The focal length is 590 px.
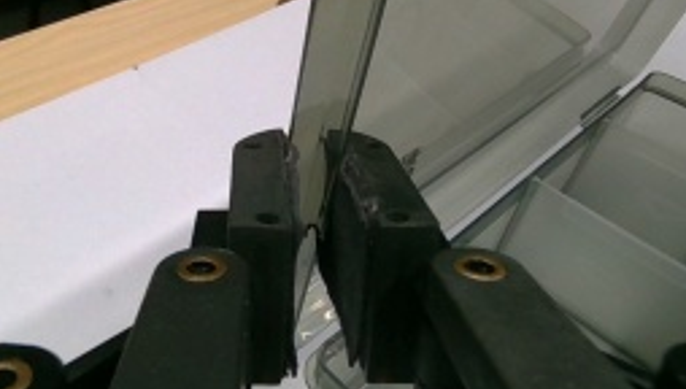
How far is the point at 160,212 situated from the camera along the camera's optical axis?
0.217m

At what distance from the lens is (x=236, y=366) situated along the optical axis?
0.191 ft

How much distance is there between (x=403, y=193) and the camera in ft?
0.295

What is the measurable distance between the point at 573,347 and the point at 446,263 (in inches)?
0.74

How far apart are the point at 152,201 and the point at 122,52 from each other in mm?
147

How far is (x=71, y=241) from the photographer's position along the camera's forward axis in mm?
201

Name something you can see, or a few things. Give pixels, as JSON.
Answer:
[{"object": "thin lid", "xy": [506, 6]}]

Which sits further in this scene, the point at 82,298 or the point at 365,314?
the point at 82,298

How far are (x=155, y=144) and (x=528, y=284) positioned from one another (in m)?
0.199

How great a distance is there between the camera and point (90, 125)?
0.810 ft

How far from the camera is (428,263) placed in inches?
3.18

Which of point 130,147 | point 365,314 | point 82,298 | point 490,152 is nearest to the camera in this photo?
point 365,314

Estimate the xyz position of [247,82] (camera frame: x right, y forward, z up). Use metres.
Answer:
(-0.047, 0.282, 0.055)

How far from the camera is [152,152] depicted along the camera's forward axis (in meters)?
0.239

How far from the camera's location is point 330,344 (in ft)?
0.434

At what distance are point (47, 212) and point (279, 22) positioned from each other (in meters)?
0.171

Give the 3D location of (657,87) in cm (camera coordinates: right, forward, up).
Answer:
(12.3, 24.7, 4.2)

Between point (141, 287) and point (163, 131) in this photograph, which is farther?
point (163, 131)
